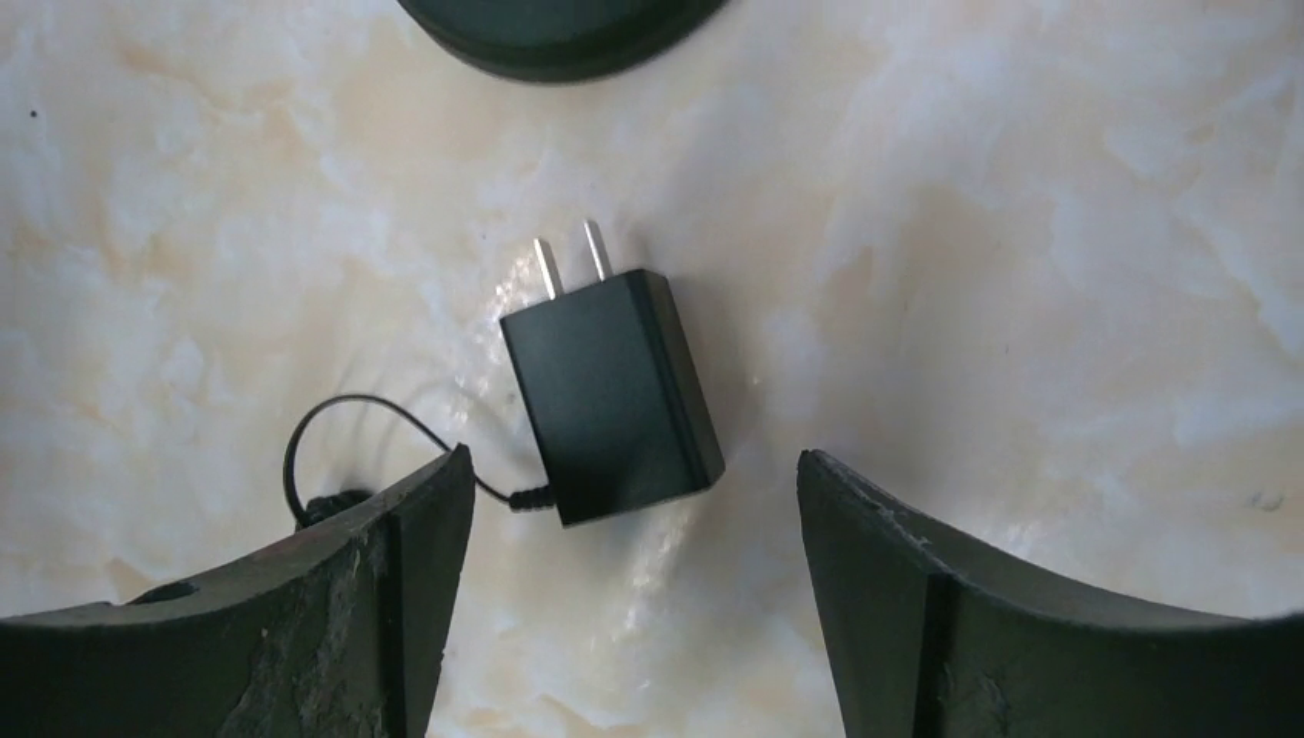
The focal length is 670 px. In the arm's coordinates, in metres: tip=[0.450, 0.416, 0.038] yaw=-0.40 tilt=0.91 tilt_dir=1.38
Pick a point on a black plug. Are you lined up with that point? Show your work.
Black plug: at (612, 398)
Where the gripper would land, going straight down: (634, 465)
Error right in the image ≈ -0.002 m
Error up in the image ≈ 0.014 m
Image right, in the arm's axes = (cos(yaw), sin(yaw)) = (cos(-0.40), sin(-0.40)) = (0.921, -0.389)
Image up, in the arm's axes = (-sin(yaw), cos(yaw)) = (0.389, 0.921)
Move = error right × image right + error up × image up = -0.002 × (0.921, -0.389) + 0.014 × (0.389, 0.921) = (0.004, 0.014) m
Goal = tip + move = (0.450, 0.416) + (0.004, 0.014) = (0.454, 0.430) m
Length of the move = √(0.004² + 0.014²) = 0.015 m
Lined up (within 0.02 m)? 0.015 < 0.02, so yes
